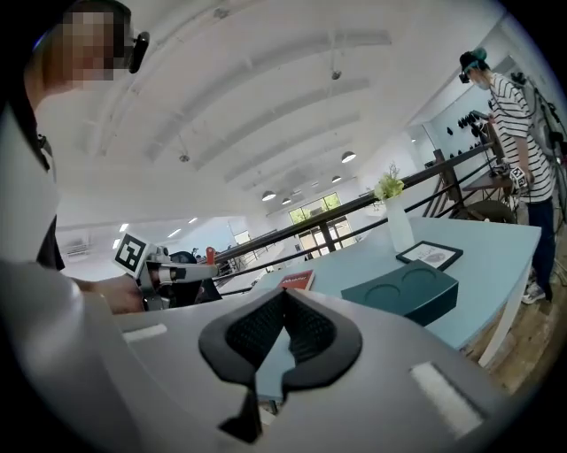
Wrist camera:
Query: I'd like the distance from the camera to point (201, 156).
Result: about 3.12 metres
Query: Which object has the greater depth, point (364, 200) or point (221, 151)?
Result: point (221, 151)
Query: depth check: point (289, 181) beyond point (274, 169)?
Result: yes
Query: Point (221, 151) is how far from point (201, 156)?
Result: about 0.59 metres
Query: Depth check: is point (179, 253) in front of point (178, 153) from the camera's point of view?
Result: yes
